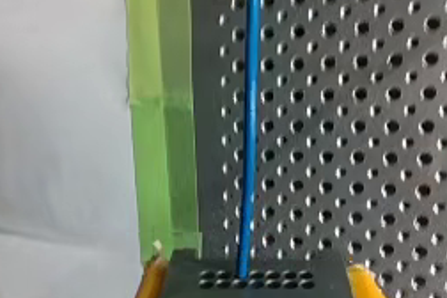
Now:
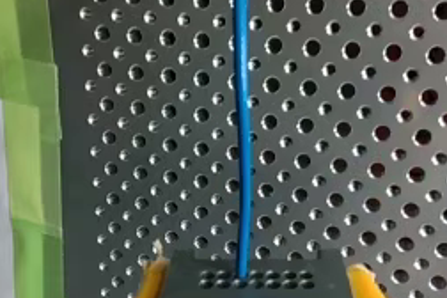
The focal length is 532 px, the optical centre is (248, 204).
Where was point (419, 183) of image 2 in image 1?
out of view
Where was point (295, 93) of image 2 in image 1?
[408, 256]
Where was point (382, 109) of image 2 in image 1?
out of view
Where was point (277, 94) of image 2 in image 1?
[392, 258]
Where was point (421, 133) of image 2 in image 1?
out of view
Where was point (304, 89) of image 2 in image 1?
[415, 253]
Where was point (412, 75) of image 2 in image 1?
out of view
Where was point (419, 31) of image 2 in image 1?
out of view
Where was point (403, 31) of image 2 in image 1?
out of view
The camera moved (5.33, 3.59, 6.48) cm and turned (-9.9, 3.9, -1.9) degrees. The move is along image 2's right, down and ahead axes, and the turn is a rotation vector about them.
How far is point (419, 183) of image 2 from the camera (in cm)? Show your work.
Match in image 1: out of view, so can't triangulate
Depth by eye ≈ 28.2 cm
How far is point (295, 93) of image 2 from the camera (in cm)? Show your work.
Match in image 1: (408, 256)
Lens distortion: small
Without the rotation = (408, 256) rotated by (9.9, -3.9, 1.9) degrees = (369, 168)
Disparity in y = 168 − 93 = 75 px
Pixels from centre = 168 − 204 = -36 px
Depth = (focal length × move down − pixels from centre × move ahead) / disparity = (532 × 3.59 − (-36) × 6.48) / 75 = (1909.88 − (-233.28)) / 75 = 2143.16 / 75 = 28.6 cm
